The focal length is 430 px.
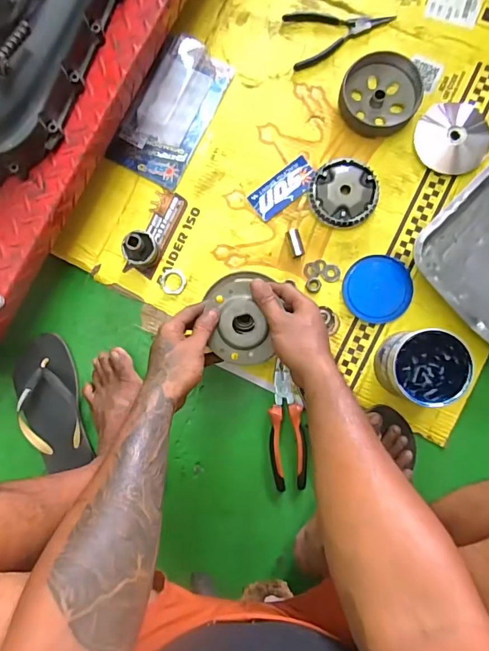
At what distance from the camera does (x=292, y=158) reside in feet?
2.275

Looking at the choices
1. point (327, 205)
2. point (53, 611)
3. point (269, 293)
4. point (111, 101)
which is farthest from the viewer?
point (327, 205)

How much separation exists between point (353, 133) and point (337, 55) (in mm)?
136

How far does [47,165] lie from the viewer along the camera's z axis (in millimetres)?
557

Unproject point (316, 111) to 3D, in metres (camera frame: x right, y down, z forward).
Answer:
(0.115, -0.345, 0.706)

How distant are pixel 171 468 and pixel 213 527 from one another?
11.2 centimetres

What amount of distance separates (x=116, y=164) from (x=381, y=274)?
455 millimetres

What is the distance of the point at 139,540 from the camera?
1.175ft

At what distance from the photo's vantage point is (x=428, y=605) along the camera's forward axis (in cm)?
29.1

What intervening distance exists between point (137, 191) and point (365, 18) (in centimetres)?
46.4

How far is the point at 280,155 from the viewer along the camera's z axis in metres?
0.697

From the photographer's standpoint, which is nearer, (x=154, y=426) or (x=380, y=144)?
(x=154, y=426)

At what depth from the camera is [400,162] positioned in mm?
697

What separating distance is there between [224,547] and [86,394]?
322mm

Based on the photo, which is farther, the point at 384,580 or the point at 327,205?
the point at 327,205

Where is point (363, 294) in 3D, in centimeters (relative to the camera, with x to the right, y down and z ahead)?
(18.2, -4.8, 67.6)

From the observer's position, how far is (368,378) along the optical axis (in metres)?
0.674

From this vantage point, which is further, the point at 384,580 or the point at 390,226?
the point at 390,226

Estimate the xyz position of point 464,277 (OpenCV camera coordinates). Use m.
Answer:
(0.327, -0.072, 0.669)

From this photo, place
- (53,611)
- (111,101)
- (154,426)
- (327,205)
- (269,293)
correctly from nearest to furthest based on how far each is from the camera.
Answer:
(53,611) < (154,426) < (269,293) < (111,101) < (327,205)

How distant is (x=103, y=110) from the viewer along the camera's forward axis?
565 mm

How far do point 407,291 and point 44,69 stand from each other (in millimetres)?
575

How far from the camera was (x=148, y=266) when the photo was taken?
68.3cm
